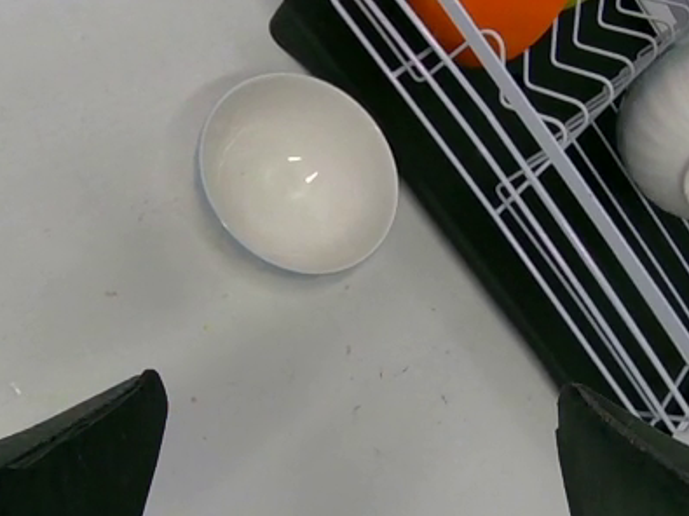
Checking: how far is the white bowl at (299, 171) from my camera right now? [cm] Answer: Approximately 43.8 cm
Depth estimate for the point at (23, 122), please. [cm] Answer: Approximately 39.1 cm
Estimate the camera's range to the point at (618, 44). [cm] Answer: Approximately 55.1 cm
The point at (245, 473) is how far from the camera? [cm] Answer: Approximately 39.3 cm
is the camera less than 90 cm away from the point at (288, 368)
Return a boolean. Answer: True
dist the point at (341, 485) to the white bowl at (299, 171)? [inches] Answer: Approximately 7.8 in
